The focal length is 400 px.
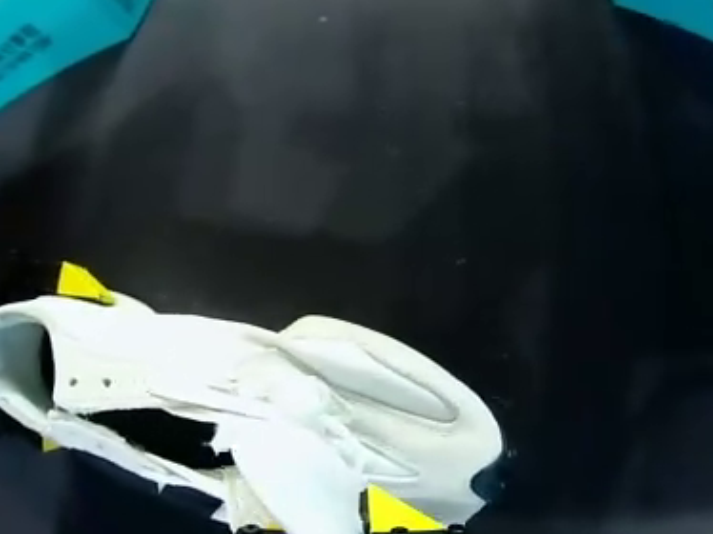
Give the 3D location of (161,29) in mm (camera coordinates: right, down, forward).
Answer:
(-175, -229, 293)

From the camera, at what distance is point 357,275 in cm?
21.3

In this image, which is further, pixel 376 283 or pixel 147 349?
pixel 376 283

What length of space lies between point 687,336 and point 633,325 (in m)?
0.040

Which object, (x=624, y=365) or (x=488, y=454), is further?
(x=624, y=365)

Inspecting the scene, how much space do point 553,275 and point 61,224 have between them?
36.5cm

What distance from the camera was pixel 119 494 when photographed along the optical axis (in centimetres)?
22.3

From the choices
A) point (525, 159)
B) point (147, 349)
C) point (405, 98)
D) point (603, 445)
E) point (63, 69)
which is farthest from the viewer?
point (63, 69)

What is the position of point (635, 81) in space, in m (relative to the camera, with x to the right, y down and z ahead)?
(0.181, -0.135, 0.200)

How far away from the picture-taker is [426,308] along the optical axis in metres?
0.202

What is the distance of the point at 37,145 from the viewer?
1.022ft

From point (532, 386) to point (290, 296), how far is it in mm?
138

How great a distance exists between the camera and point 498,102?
0.704 feet

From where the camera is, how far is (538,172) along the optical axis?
0.666 feet

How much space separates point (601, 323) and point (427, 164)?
12.6 centimetres

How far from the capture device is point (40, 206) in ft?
0.951

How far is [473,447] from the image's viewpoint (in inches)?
5.52

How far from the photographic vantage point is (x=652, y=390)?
168mm

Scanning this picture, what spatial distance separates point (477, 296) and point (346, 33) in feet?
0.644

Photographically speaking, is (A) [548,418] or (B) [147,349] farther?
(A) [548,418]

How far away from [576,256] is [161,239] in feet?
0.825

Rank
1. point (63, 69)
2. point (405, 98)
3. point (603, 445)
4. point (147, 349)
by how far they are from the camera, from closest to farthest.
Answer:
point (147, 349) < point (603, 445) < point (405, 98) < point (63, 69)

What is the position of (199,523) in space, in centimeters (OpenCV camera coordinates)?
(-10.4, 16.1, 20.6)
